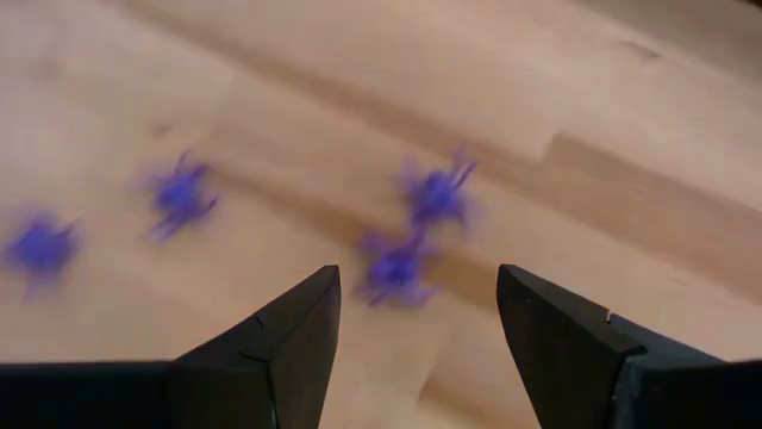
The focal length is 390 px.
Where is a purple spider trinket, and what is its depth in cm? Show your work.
Location: (41, 250)
Edge pixels: (25, 269), (59, 228)
Apparent size = √((59 - 25)² + (269 - 228)²) = 53 px
Actual size ≈ 2.0 cm
Distance = focal length × actual size / apparent size = 390 × 2.0 / 53 = 14.7 cm
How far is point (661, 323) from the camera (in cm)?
14.2
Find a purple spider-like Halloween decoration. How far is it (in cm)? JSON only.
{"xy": [437, 201], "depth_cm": 14.3}
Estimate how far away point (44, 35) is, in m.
0.143
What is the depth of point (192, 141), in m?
0.144
